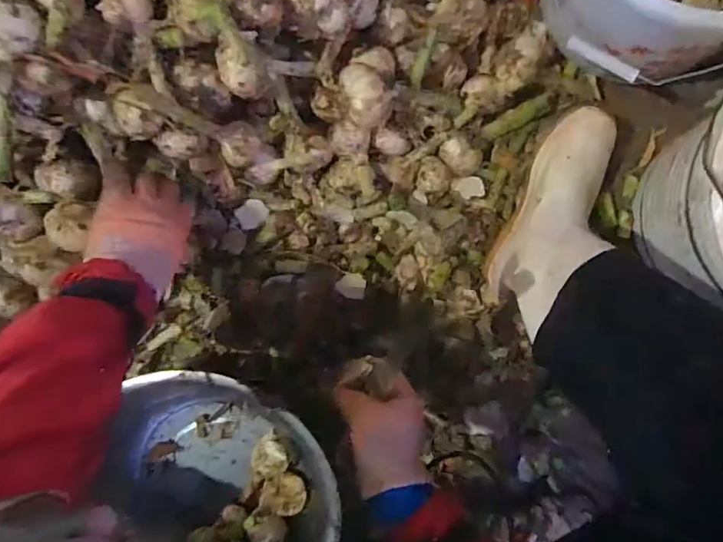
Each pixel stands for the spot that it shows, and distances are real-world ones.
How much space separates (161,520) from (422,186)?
19.72 inches

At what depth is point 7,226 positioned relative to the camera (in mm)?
562

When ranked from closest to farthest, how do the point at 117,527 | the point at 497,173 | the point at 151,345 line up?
the point at 117,527 → the point at 497,173 → the point at 151,345

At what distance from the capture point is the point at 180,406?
2.150 ft

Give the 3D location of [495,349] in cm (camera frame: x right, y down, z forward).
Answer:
(16.5, 9.6, 61.7)

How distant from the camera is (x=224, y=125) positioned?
1.787 ft

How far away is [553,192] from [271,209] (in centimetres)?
31.9

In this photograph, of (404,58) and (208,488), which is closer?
(404,58)

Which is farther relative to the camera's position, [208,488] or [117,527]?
[208,488]

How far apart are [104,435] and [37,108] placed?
0.34 metres

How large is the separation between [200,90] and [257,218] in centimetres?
15.5

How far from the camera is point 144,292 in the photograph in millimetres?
470

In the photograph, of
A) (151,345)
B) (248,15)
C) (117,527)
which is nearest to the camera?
(117,527)

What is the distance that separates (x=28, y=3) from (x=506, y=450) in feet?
2.19

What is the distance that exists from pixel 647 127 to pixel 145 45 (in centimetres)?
54.6

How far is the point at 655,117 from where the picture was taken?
585 mm

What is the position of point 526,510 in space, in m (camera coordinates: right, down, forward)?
(0.208, 0.301, 0.626)

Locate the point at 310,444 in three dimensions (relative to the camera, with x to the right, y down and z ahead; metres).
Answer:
(-0.053, 0.188, 0.559)

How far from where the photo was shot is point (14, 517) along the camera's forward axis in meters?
0.27

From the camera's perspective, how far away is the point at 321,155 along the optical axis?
589mm

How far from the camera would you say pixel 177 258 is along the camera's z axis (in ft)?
1.79

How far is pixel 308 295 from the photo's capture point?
614 millimetres

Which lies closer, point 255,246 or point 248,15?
point 248,15
